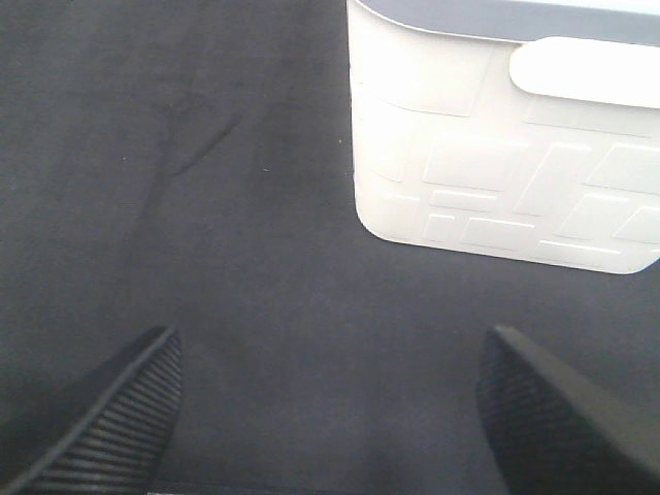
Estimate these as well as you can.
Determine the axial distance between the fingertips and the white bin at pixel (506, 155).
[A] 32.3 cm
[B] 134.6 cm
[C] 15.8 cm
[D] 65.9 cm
[C] 15.8 cm
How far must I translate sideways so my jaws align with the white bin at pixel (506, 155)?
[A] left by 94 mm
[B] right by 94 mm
[B] right by 94 mm
